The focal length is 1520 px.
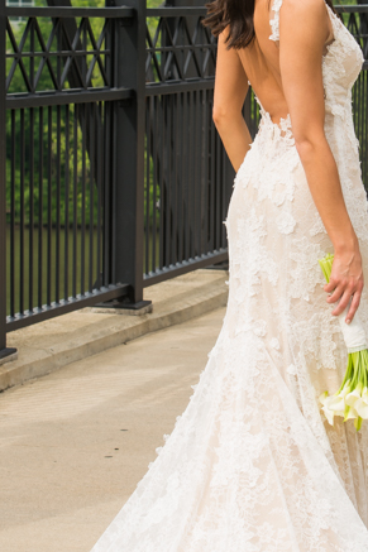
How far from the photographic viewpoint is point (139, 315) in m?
7.08

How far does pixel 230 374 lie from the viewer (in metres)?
3.39

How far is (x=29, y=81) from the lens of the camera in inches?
244

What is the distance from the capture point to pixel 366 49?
10686 mm

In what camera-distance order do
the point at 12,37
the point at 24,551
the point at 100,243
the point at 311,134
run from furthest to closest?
the point at 100,243 → the point at 12,37 → the point at 24,551 → the point at 311,134

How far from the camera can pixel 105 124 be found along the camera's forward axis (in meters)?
6.92

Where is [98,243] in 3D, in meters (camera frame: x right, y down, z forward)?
(-0.39, -0.15, 7.00)

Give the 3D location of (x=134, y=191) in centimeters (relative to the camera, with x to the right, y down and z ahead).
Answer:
(-23, -39, 703)

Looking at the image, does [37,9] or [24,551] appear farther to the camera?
[37,9]

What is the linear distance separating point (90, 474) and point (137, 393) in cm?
108

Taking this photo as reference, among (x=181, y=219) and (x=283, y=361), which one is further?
(x=181, y=219)

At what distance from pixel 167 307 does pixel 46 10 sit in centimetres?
183

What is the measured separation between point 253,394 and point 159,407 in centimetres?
238

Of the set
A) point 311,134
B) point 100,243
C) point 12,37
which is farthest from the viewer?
point 100,243

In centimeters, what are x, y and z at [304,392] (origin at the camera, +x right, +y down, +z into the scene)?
(26, 25, 335)

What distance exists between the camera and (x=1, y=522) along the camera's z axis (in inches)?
173

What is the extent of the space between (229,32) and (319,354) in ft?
2.42

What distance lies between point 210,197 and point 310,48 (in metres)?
4.83

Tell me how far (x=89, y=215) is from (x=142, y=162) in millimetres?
372

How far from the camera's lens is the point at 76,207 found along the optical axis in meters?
6.87

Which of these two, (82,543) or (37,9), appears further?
(37,9)

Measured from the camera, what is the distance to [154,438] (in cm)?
524

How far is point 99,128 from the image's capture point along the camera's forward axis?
22.5 feet
